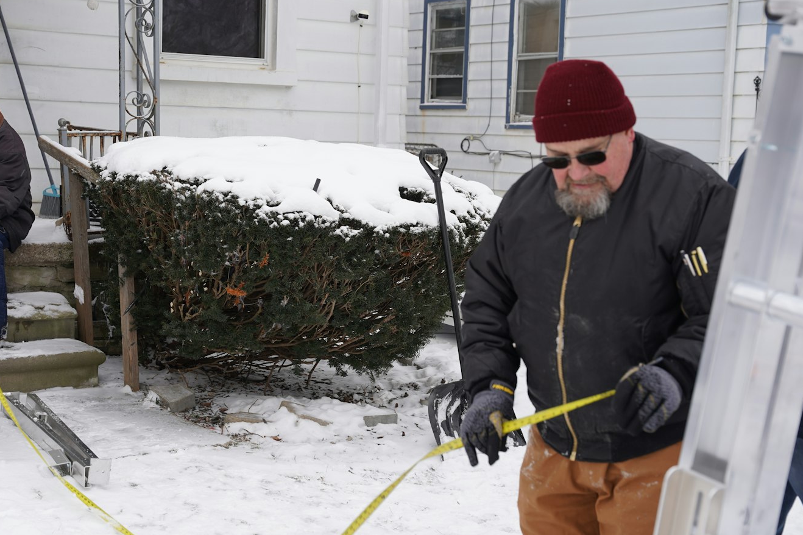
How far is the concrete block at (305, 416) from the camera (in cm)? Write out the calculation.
Edges: (280, 401), (326, 425)
Physical size ≈ 29.6 cm
Size in pixels = √((326 − 280)² + (425 − 401)²) = 52 px
Focal length ≈ 900 px
Depth = focal length × physical size ÷ size in pixels = 900 × 29.6 ÷ 52 = 512.3 cm
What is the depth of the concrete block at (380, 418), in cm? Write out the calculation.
Edges: (363, 420), (397, 416)
Physical size ≈ 19.8 cm
Size in pixels = √((397 − 363)² + (420 − 416)²) = 34 px
Depth = focal length × physical size ÷ size in pixels = 900 × 19.8 ÷ 34 = 524.1 cm
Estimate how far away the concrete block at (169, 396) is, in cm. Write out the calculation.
Edges: (149, 386), (195, 405)
Physical size ≈ 28.6 cm
Size in pixels = √((195 − 149)² + (405 − 386)²) = 50 px
Depth = focal length × physical size ÷ size in pixels = 900 × 28.6 ÷ 50 = 514.8 cm
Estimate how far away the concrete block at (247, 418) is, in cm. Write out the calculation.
Edges: (222, 418), (265, 419)
Physical size ≈ 23.5 cm
Size in pixels = √((265 − 222)² + (419 − 418)²) = 43 px
Depth = focal length × physical size ÷ size in pixels = 900 × 23.5 ÷ 43 = 491.9 cm
